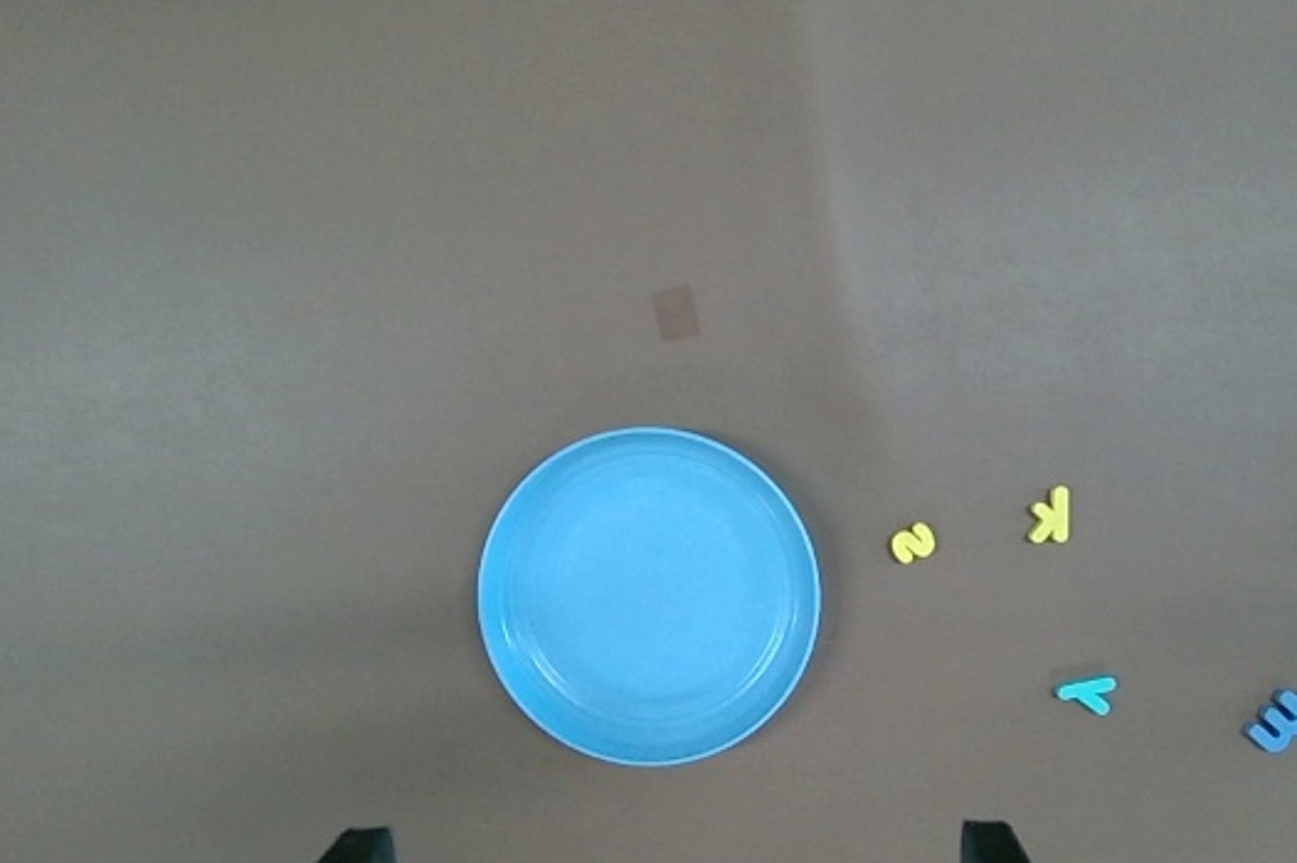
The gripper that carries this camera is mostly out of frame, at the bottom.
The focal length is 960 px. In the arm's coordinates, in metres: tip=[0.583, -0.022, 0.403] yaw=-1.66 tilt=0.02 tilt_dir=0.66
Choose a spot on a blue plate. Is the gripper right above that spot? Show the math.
Blue plate: pixel (649, 588)
Going straight down, the gripper lands at: (735, 536)
Error right in the picture ≈ -0.051 m
Error up in the picture ≈ -0.031 m
Picture right, in the arm's axes = (cos(yaw), sin(yaw)) = (cos(-1.66), sin(-1.66)) = (-0.089, -0.996)
Picture up, in the arm's axes = (-sin(yaw), cos(yaw)) = (0.996, -0.089)
Move = error right × picture right + error up × picture up = -0.051 × (-0.089, -0.996) + (-0.031) × (0.996, -0.089) = (-0.026, 0.054) m
Target = tip + move = (0.583, -0.022) + (-0.026, 0.054) = (0.557, 0.032) m
Length of the move = √((-0.026)² + 0.054²) = 0.060 m
Lined up (within 0.02 m)? 0.060 ≥ 0.02, so no
